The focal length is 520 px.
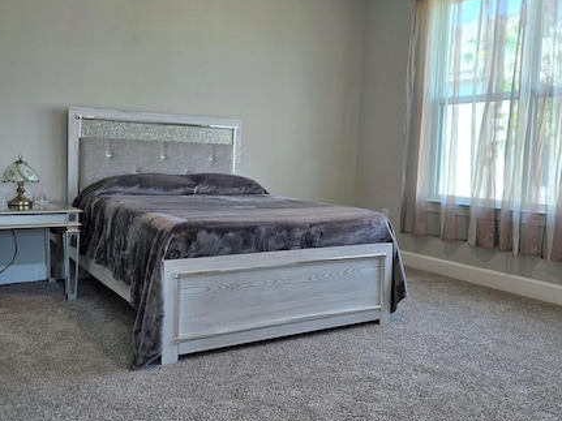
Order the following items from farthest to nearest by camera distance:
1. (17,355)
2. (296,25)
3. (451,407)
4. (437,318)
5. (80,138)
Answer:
(296,25) → (80,138) → (437,318) → (17,355) → (451,407)

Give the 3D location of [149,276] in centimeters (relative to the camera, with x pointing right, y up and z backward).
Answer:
(-56, -28, -224)

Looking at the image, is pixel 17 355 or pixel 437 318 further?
pixel 437 318

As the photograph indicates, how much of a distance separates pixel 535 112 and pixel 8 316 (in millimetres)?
3472

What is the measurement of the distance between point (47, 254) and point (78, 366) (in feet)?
5.58

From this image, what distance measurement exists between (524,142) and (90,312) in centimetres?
299

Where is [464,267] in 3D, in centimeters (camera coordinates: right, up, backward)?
(145, -45, -408)

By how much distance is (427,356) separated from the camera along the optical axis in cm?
243

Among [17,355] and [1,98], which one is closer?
[17,355]

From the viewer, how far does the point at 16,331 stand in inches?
102

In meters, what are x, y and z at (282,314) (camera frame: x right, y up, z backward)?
(0.01, -0.51, -2.56)

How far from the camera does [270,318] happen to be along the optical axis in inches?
99.4

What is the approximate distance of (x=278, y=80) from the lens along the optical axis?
15.2ft

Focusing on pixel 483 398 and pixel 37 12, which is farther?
pixel 37 12

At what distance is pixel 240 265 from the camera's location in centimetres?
240

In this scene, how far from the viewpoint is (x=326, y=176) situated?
5.04 m

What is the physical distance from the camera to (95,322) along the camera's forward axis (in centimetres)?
279

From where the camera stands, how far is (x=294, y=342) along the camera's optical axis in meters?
2.58

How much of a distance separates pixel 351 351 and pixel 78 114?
2494 millimetres

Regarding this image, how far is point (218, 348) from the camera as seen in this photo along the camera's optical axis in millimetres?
2429

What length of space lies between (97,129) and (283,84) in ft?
5.64

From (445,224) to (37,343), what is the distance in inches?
118

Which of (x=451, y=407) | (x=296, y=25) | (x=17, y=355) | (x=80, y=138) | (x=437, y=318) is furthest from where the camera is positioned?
(x=296, y=25)
